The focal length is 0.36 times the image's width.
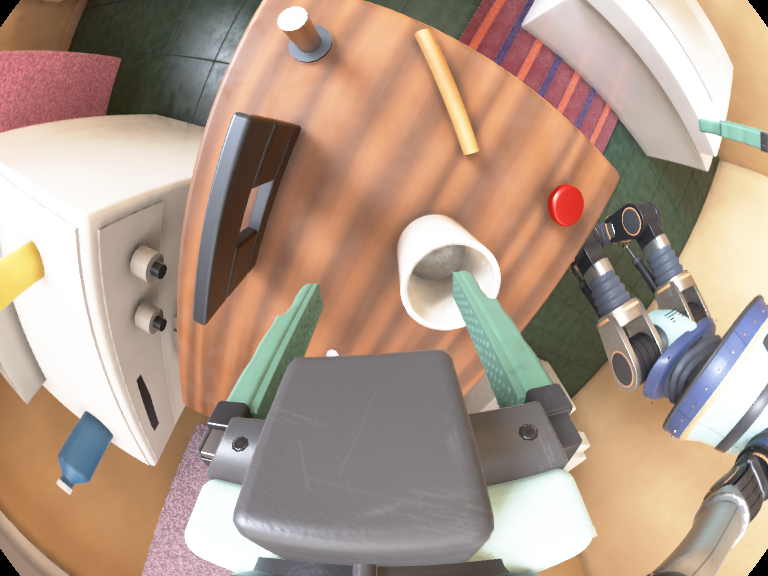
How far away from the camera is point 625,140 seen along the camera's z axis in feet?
2.728

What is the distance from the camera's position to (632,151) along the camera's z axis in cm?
85.2

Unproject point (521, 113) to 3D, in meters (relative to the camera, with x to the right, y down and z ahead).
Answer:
(0.119, -0.151, 0.189)

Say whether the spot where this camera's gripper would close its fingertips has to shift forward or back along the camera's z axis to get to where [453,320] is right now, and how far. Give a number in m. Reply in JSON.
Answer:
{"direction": "forward", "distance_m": 0.034}

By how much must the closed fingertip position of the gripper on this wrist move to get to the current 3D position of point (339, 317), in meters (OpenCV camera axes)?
(-0.047, 0.029, 0.115)

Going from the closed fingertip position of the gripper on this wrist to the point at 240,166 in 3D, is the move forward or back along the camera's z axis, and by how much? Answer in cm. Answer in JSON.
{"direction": "back", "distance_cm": 4.3}

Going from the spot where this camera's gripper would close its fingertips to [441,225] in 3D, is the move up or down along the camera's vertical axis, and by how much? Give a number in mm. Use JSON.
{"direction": "up", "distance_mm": 46}

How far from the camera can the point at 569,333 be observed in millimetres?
1351

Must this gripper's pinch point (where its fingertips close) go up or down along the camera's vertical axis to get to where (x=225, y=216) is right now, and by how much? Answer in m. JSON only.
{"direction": "up", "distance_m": 0.041}

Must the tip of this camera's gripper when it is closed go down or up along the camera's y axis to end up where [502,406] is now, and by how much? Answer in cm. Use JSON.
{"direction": "down", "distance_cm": 4.0}

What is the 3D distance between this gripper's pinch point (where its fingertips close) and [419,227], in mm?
67

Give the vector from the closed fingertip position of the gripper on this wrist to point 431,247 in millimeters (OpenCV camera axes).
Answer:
(28, -26, 0)

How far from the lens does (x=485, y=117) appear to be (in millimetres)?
193

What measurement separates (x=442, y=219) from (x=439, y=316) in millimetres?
76

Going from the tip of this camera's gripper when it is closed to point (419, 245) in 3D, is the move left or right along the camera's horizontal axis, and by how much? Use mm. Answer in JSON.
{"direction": "right", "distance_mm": 22}

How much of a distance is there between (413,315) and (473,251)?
0.077m

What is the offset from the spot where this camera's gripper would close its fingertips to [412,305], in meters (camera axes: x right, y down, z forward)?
(0.019, 0.011, 0.028)

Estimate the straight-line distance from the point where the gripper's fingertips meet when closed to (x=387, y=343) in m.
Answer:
0.145

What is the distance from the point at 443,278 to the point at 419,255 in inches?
3.63

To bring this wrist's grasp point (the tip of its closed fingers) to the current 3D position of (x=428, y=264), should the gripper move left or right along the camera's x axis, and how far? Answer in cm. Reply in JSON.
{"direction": "right", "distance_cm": 3.9}
